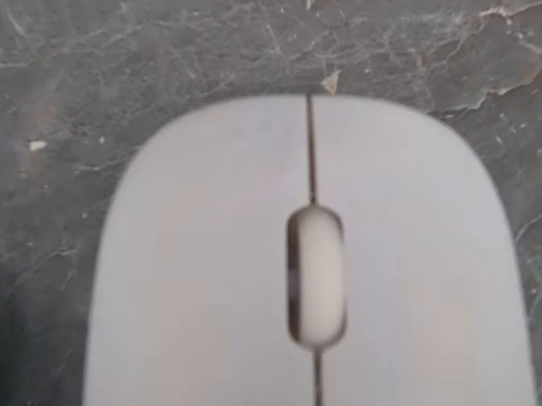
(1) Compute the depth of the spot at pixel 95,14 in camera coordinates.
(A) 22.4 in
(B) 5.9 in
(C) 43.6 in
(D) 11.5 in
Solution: B
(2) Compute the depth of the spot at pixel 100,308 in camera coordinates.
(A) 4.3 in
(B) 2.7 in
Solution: B
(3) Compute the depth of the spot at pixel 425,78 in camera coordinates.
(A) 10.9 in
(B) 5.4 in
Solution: B
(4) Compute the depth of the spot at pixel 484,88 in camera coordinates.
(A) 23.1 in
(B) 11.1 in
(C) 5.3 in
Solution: C
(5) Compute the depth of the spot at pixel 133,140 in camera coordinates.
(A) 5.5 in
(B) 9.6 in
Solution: A
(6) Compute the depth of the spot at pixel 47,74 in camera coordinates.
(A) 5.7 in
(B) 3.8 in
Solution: A
